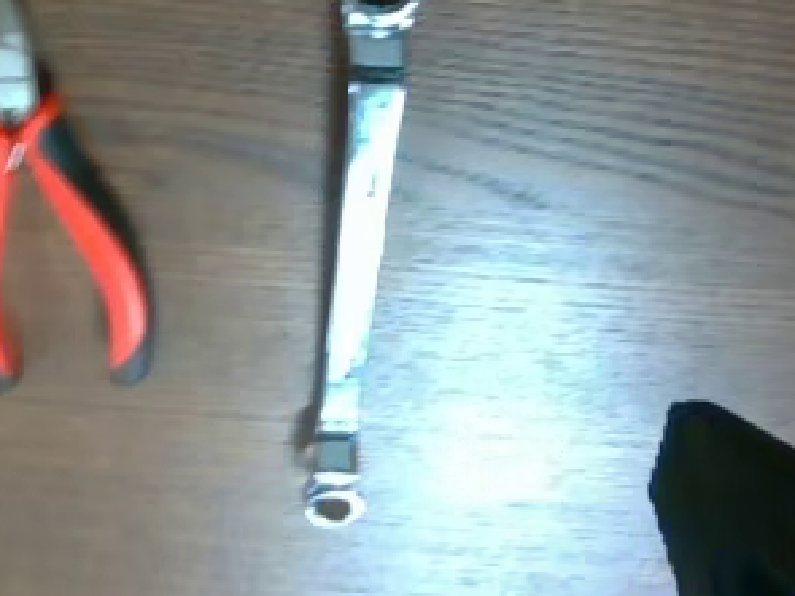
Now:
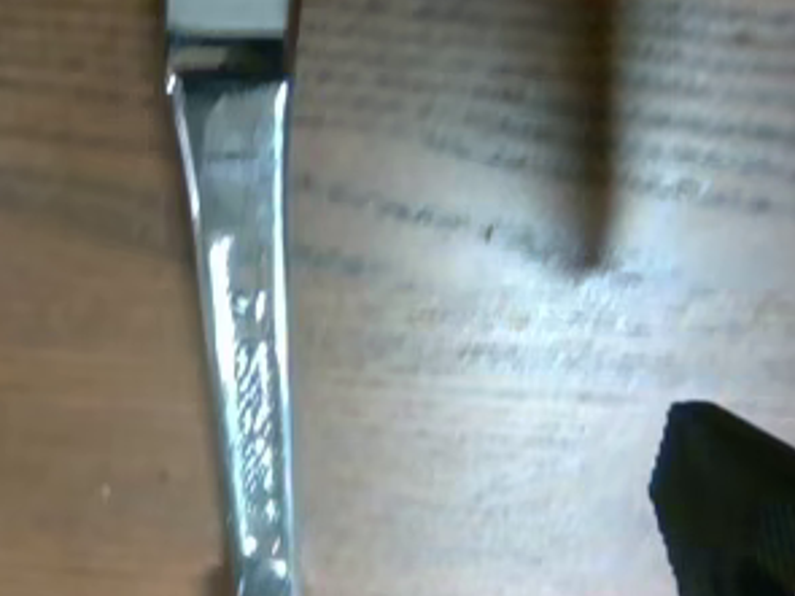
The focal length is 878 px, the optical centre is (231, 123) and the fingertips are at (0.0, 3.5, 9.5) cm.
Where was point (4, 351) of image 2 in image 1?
[210, 248]
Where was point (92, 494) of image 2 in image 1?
[241, 346]
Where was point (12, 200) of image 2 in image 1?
[240, 155]
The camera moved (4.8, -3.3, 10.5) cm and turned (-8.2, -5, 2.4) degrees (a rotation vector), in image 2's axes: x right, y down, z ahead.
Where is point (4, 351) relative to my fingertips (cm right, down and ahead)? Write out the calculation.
In image 1: (210, 248)
Lens distortion: small
With the camera's turn undone = (210, 248) rotated by (8.2, 5, -2.4) degrees = (289, 121)
Parallax in x = 289 − 4 = 285 px
Pixels from centre = 289 − 231 = 58 px
Depth = (focal length × move right − pixels from centre × move ahead) ÷ parallax = (878 × 4.8 − 58 × 10.5) ÷ 285 = (4214.4 − 609) ÷ 285 = 3605.4 ÷ 285 = 12.7 cm
Right of the camera = (x − centre x) × depth ÷ focal length = (4 − 231) × 12.7 ÷ 878 = -3.3 cm
Down from the camera = (y − centre y) × depth ÷ focal length = (351 − 123) × 12.7 ÷ 878 = 3.3 cm
Offset = (right, down, depth) − fingertips = (-3.3, 3.3, 12.7) − (0.0, 3.5, 9.5) = (-3.3, -0.2, 3.2) cm
Would closing now pinch that exact spot? no
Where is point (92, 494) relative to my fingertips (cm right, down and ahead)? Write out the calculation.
In image 1: (241, 346)
Lens distortion: small
With the camera's turn undone = (241, 346) rotated by (8.2, 5, -2.4) degrees = (323, 215)
Parallax in y = 215 − 494 = -279 px
Pixels from centre = 215 − 123 = 92 px
Depth = (focal length × move down − pixels from centre × move ahead) ÷ parallax = (878 × (-3.3) − 92 × 10.5) ÷ (-279) = (-2897.4 − 966) ÷ (-279) = -3863.4 ÷ (-279) = 13.8 cm
Right of the camera = (x − centre x) × depth ÷ focal length = (92 − 231) × 13.8 ÷ 878 = -2.2 cm
Down from the camera = (y − centre y) × depth ÷ focal length = (494 − 123) × 13.8 ÷ 878 = 5.8 cm
Offset = (right, down, depth) − fingertips = (-2.2, 5.8, 13.8) − (0.0, 3.5, 9.5) = (-2.2, 2.3, 4.3) cm
Would closing now pinch that exact spot? no
